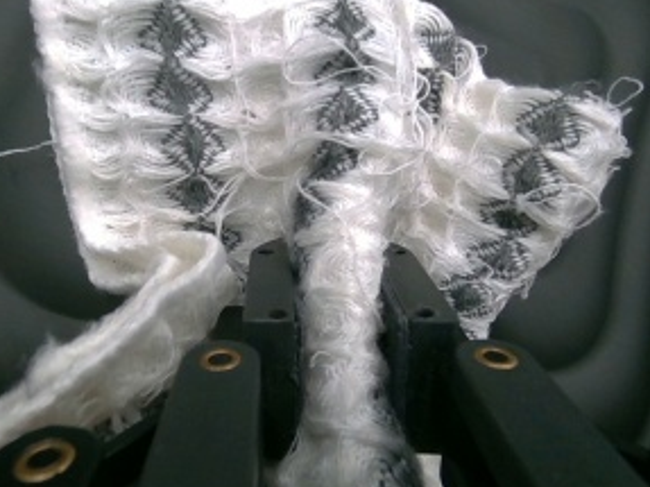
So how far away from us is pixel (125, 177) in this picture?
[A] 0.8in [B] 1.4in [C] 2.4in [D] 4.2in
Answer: D
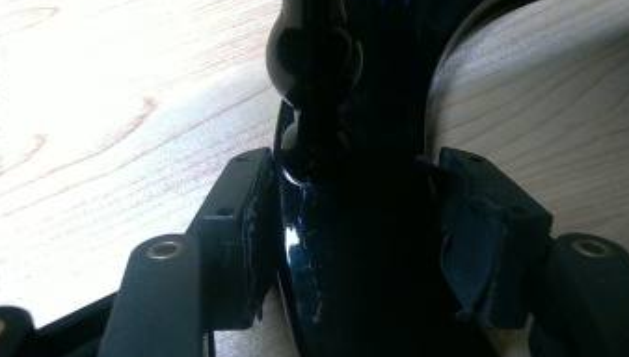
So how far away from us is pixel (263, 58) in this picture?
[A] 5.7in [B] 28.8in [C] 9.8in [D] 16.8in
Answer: A
